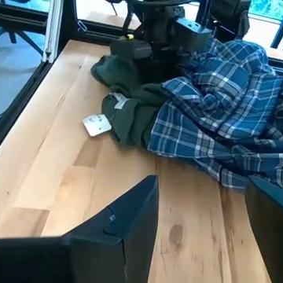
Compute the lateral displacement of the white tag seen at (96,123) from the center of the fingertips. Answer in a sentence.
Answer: The side offset from the fingertips to the white tag seen at (96,123) works out to 152 millimeters to the left.
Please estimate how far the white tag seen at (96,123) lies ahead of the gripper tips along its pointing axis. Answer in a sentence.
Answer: Along where the gripper points, the separation between its tips and the white tag seen at (96,123) is 312 millimeters.
